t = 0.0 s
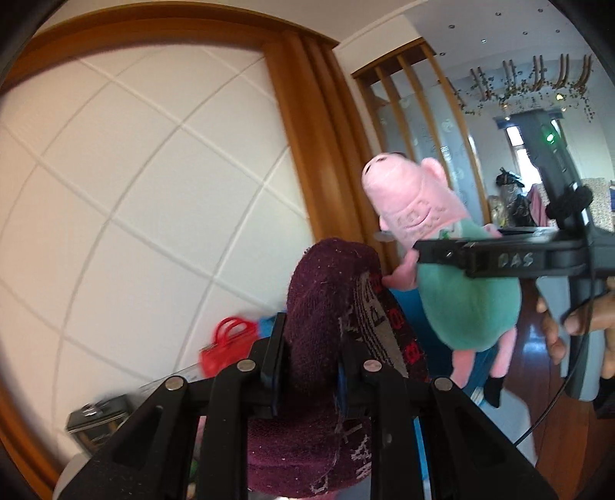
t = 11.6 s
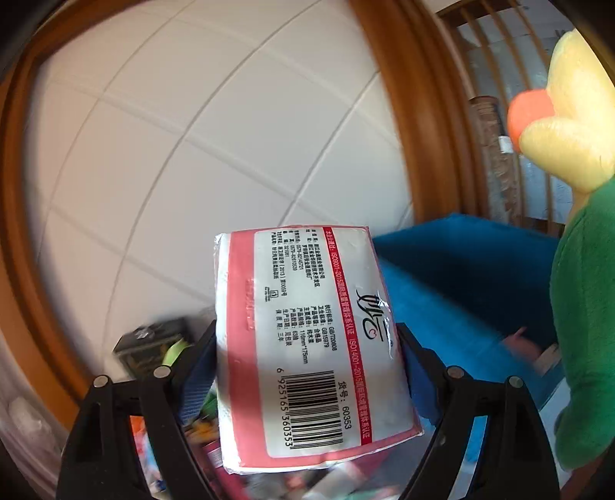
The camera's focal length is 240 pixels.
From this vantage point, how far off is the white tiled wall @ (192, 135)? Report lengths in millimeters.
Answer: approx. 588 mm
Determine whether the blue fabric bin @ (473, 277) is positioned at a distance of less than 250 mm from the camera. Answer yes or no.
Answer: no
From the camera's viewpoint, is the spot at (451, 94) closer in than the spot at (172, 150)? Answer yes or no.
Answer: no
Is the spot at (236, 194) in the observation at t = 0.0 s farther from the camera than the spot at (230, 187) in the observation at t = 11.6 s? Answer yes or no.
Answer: yes
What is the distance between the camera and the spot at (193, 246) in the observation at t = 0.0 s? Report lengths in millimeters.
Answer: approx. 719 mm
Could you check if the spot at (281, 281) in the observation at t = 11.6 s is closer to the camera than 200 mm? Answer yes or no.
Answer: yes
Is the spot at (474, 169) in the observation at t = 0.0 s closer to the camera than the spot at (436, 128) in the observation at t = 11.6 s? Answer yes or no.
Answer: no
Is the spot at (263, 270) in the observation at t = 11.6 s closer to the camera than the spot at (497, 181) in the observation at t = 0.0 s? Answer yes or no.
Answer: yes
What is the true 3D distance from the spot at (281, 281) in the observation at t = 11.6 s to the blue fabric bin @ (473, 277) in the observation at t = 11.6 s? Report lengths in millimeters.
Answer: approx. 706 mm
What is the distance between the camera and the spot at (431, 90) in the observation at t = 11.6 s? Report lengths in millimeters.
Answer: approx. 642 mm
